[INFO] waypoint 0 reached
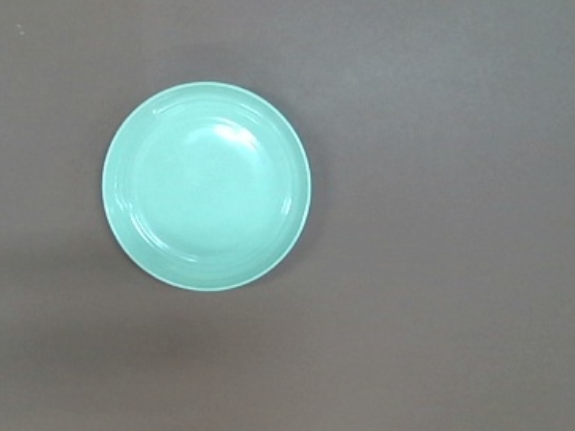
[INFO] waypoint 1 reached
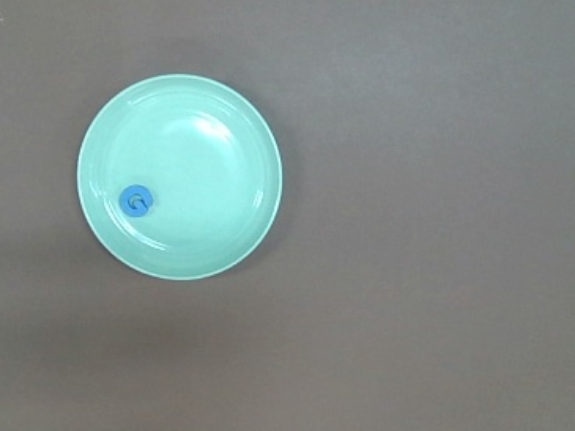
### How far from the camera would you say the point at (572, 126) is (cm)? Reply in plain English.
Its depth is about 62.7 cm.

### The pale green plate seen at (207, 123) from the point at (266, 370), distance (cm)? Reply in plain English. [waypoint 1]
My estimate is 26.3 cm.

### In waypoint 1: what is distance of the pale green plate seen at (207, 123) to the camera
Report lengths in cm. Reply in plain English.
The depth is 60.0 cm.

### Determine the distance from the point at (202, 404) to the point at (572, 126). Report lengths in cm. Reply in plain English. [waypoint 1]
roughly 47.1 cm

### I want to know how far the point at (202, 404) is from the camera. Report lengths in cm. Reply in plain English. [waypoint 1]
Roughly 63.7 cm.

